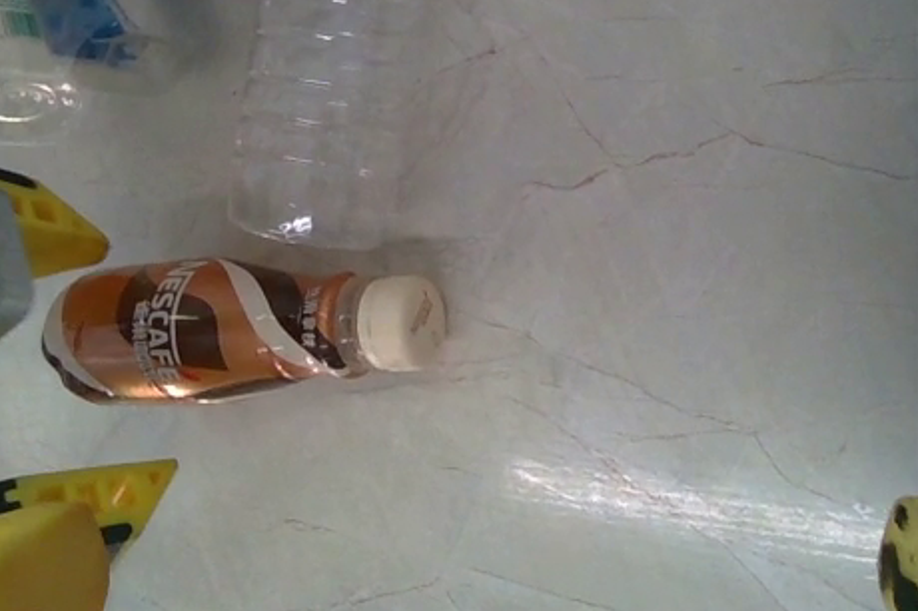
Prompt: If this image were split down the middle into two tiles, which tile would hold the brown bottle at (182, 332), left or right?
a. left
b. right
Response: a.

Prompt: If the brown bottle at (182, 332) must leave the photo by the nearest side, which way does it travel, right or left?
a. right
b. left
Response: b.

